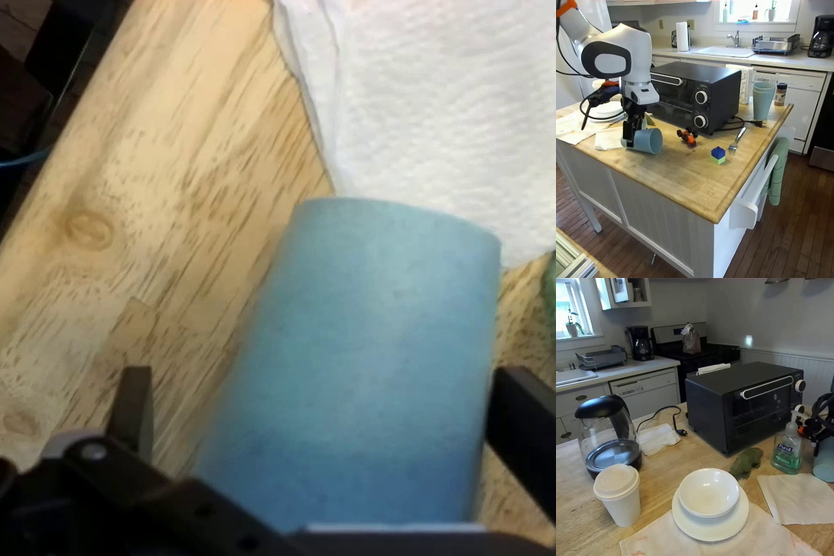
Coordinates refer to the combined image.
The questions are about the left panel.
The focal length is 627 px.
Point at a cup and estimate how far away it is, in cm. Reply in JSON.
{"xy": [379, 332], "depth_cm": 14.6}
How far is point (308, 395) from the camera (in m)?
0.145
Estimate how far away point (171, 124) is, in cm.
19.4
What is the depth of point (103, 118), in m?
0.193
